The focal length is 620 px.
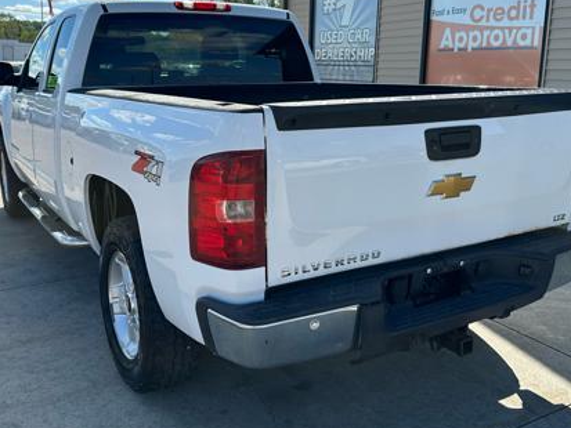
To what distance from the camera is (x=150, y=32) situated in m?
4.17

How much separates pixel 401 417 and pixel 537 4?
6.37 metres

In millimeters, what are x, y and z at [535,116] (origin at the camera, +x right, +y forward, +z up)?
(1211, 2998, 472)

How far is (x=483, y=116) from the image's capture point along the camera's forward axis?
2810 mm

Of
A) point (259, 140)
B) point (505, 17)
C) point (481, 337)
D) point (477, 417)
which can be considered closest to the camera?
point (259, 140)

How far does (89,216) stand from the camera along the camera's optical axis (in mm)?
3681

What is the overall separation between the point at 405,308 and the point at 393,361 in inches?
43.2

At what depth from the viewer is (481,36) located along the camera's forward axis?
8.56 meters

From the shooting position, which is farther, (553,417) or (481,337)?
(481,337)

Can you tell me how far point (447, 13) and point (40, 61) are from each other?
610 centimetres

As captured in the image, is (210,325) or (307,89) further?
(307,89)

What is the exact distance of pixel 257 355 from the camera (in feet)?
7.61

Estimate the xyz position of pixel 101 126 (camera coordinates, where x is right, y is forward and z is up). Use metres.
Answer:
(-0.97, 3.26, 0.46)

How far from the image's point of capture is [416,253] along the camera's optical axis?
2770 mm

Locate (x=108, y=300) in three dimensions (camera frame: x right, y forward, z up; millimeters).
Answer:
(-977, 3477, -475)

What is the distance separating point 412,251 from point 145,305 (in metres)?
1.23

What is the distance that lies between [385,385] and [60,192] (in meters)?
2.45

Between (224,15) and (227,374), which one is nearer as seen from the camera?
(227,374)

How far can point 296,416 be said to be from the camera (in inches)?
123

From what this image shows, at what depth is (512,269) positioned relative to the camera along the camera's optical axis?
304 centimetres

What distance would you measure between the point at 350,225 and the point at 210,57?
7.78 ft

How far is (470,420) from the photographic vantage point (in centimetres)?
311

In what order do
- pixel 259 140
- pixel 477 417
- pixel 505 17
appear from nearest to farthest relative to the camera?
pixel 259 140 → pixel 477 417 → pixel 505 17
